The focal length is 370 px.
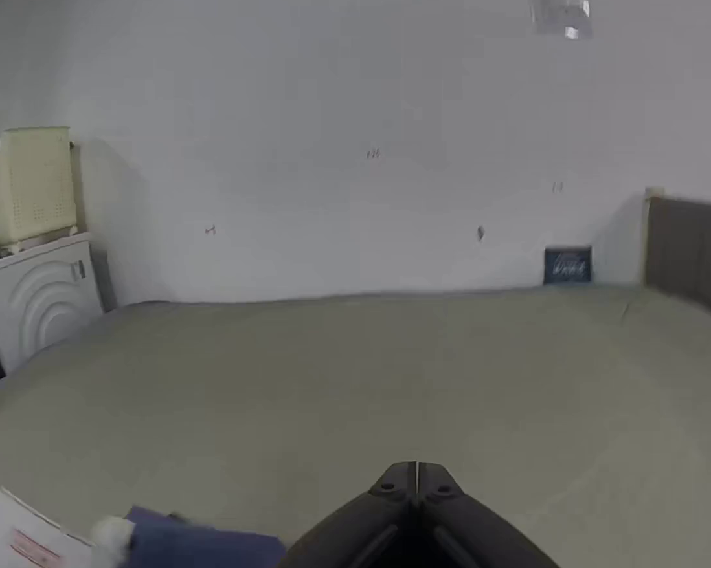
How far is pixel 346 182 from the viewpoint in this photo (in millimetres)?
1196

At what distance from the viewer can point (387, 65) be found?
3.536ft

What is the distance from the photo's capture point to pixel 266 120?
120.0 centimetres

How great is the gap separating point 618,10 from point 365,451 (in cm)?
155.6

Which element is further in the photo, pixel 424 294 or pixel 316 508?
pixel 424 294

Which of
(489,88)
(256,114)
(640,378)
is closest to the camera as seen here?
(640,378)

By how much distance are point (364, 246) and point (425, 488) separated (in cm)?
116.3

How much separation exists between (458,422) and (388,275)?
0.788 meters

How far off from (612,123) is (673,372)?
918 millimetres

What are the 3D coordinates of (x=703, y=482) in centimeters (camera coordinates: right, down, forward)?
(39.4, 23.2, 24.7)

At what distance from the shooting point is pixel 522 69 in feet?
3.240

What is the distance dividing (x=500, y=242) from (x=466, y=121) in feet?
1.350

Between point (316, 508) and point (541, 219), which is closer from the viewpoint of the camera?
point (316, 508)

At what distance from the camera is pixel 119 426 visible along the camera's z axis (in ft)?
1.815

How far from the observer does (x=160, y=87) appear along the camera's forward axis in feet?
4.106

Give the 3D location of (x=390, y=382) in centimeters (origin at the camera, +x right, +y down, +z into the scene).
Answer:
(5.9, 17.1, 62.6)

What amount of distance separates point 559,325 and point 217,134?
1.275 meters

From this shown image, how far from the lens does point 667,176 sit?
94.0 cm

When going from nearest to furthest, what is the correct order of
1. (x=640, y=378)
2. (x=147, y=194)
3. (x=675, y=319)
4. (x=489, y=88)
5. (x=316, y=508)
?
(x=316, y=508)
(x=640, y=378)
(x=675, y=319)
(x=489, y=88)
(x=147, y=194)

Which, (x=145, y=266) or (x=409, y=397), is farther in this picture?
(x=145, y=266)

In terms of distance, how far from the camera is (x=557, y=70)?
0.959 m

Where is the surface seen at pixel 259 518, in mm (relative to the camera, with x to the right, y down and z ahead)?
(-119, 261, 358)

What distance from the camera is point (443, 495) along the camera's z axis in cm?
8.0
